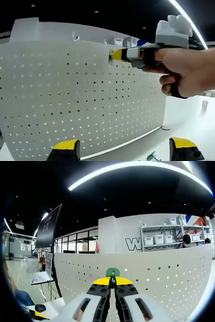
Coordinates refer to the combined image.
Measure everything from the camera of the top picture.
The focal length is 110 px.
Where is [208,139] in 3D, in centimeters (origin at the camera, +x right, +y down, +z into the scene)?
(45.4, 26.5, 26.2)

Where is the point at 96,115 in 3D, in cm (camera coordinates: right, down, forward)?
(-3.4, 10.6, 31.4)

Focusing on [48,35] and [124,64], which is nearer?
[124,64]

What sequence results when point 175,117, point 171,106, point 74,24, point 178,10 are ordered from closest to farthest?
point 175,117
point 171,106
point 178,10
point 74,24

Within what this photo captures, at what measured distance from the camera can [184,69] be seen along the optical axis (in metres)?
0.129

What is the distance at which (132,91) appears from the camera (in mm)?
380

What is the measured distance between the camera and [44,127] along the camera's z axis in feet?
0.774

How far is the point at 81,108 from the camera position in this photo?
0.290 meters

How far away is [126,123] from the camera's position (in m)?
0.372

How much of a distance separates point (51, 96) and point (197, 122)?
2.543 feet

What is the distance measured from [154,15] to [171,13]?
48.1cm

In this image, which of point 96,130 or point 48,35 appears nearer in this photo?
point 96,130

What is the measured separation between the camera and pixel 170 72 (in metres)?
0.182

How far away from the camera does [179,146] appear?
69 millimetres

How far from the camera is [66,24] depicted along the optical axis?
2.467 metres

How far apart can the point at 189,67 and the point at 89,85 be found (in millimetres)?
249

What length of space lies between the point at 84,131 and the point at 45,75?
7.71 inches
